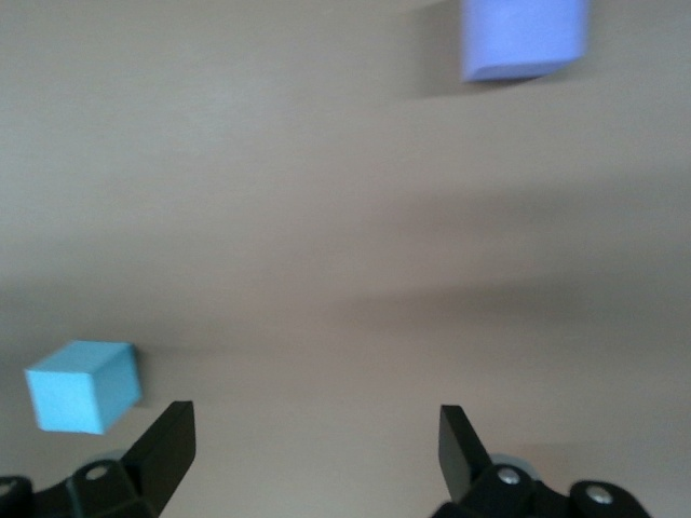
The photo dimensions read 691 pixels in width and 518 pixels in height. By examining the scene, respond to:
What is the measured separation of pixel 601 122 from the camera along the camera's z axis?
317 mm

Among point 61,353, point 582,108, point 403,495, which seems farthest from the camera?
point 403,495

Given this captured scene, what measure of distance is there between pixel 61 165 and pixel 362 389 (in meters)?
0.341

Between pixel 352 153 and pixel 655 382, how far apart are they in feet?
1.092

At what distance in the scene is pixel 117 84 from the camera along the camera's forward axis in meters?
0.346

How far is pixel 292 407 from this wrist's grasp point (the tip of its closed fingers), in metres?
0.264

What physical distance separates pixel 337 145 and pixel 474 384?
247mm

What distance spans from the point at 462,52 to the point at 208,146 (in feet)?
0.709

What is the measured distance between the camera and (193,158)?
1.166ft

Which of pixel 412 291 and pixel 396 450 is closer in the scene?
pixel 412 291

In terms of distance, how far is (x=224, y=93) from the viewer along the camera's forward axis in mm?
339

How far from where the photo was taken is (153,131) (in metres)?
0.353

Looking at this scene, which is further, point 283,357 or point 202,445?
point 202,445

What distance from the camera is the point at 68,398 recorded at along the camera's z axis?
0.366 meters

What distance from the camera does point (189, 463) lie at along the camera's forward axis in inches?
5.67

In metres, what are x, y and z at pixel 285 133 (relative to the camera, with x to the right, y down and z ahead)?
(-0.051, -0.105, 0.343)

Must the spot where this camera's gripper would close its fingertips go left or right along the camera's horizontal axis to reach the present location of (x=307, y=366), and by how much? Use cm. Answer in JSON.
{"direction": "left", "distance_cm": 2.8}

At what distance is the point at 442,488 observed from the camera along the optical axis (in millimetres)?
417

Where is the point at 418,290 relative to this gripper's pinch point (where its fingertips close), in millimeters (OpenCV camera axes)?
(72, -33, 202)

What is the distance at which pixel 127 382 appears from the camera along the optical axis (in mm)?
403

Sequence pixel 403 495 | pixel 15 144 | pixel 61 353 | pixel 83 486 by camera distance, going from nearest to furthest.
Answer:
pixel 83 486
pixel 15 144
pixel 61 353
pixel 403 495

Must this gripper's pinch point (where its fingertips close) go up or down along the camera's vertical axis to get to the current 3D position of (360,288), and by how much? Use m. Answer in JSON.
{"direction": "up", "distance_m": 0.035}

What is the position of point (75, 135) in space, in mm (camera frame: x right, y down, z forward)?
(-238, -109, 360)

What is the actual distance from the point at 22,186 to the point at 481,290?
1.388 ft

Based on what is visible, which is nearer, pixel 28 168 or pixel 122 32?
pixel 122 32

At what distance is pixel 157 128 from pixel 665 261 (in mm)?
437

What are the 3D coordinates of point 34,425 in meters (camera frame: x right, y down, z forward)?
(-0.340, 0.179, 0.447)
